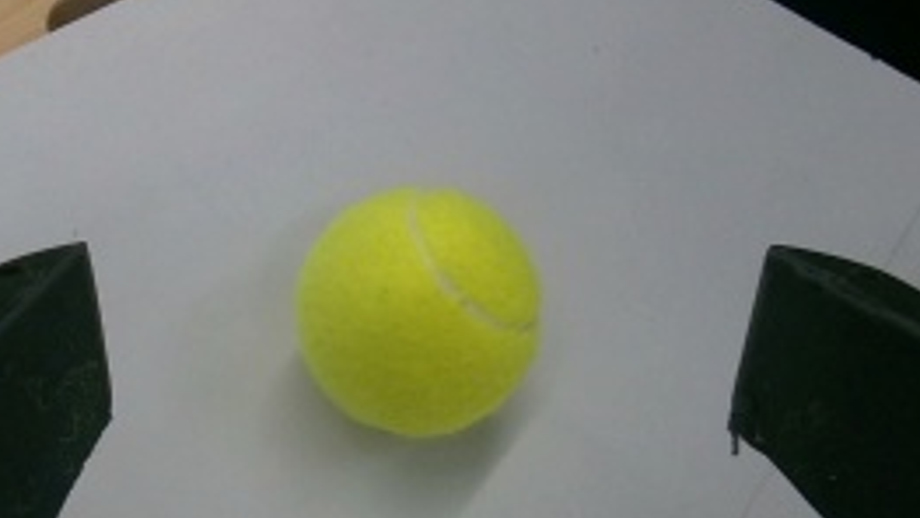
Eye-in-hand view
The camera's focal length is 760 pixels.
To grasp the ball, the gripper must open about 6 cm.
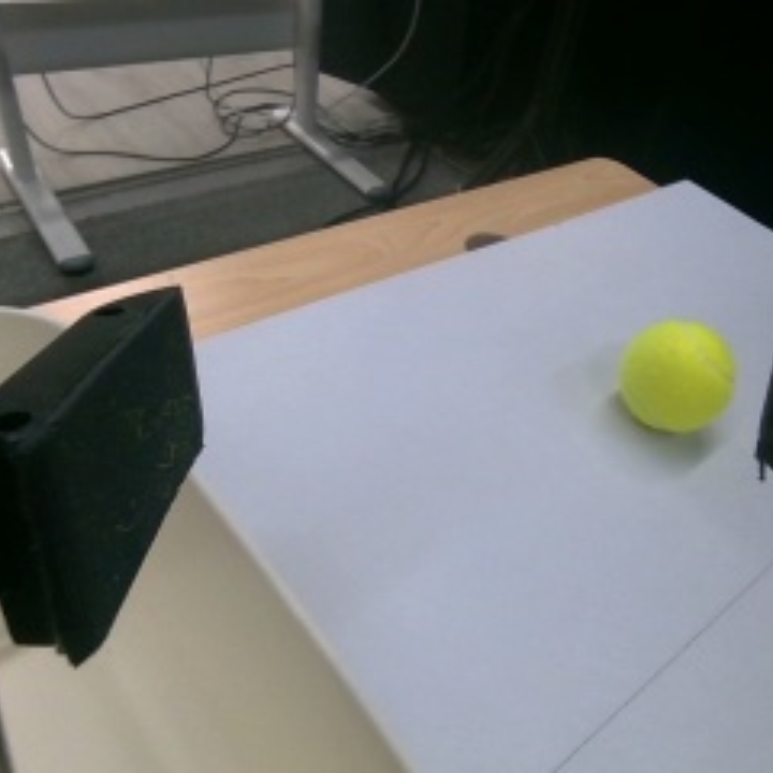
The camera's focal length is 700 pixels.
To grasp the tennis ball, the gripper must open about 7 cm.
